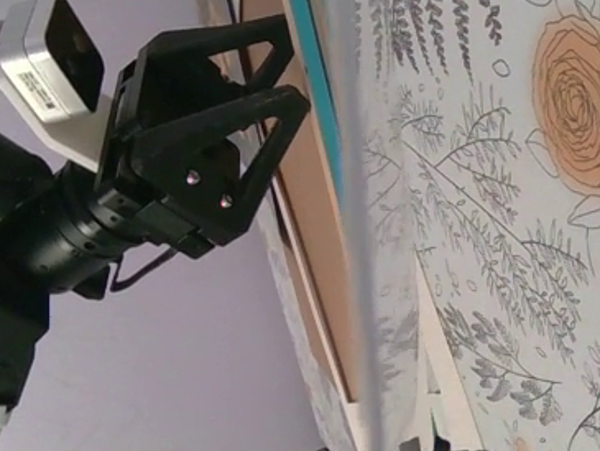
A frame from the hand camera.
Along the camera's viewing axis, point (416, 236) is 29.5 centimeters out.
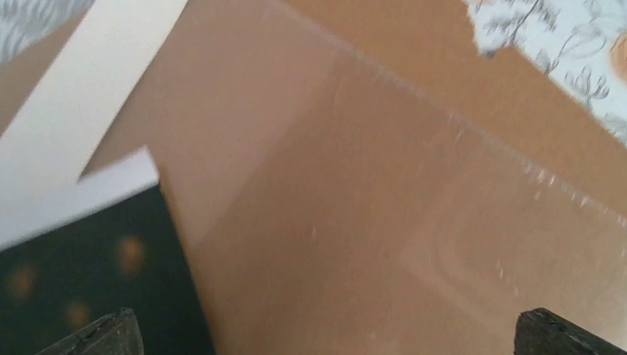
Along the camera's viewing axis, point (454, 335) is 17.3 centimeters out.
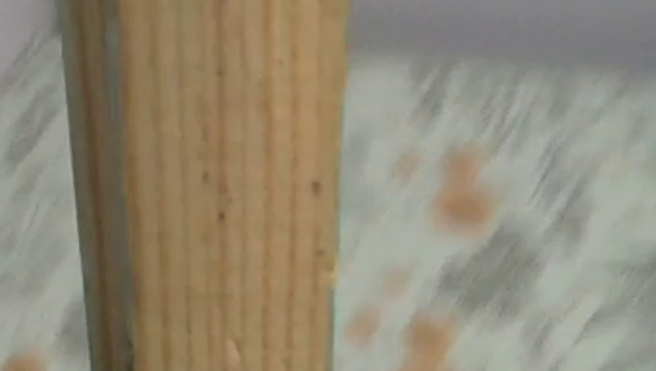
Along the camera's viewing axis, point (346, 356) is 50.8 centimeters out.
